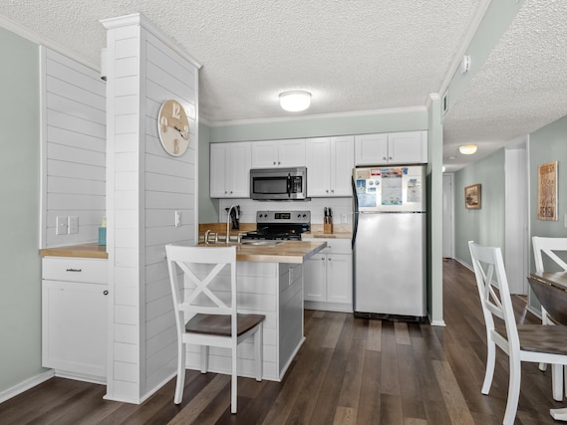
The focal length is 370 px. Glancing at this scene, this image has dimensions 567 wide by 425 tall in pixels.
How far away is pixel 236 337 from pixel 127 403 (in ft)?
2.74

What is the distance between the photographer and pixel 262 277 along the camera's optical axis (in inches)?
101

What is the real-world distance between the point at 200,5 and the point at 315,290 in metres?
3.24

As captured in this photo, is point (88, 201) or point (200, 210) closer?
point (88, 201)

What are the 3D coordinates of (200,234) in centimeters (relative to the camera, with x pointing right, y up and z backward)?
(-107, -28, -471)

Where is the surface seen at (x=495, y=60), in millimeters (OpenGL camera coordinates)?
(1271, 915, -2258)

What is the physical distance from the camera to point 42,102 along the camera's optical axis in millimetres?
2520

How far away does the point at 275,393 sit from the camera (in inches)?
93.6

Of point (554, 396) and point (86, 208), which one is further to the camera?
point (86, 208)

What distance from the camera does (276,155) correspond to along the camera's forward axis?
4769mm

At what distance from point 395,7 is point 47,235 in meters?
2.75

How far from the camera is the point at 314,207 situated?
16.3 feet

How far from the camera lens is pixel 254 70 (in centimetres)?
316

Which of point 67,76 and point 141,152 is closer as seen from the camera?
point 141,152

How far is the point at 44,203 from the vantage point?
254 centimetres

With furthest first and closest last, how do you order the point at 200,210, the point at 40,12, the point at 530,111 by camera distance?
the point at 200,210
the point at 530,111
the point at 40,12

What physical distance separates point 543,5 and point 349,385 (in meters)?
2.36

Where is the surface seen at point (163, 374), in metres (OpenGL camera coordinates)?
(-0.82, -1.11, -2.49)

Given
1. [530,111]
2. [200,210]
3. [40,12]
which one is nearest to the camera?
[40,12]

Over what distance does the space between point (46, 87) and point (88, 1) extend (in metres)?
0.79

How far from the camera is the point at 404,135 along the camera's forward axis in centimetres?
435

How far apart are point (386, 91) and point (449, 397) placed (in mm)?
2763

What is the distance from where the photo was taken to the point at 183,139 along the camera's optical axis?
2.75 m
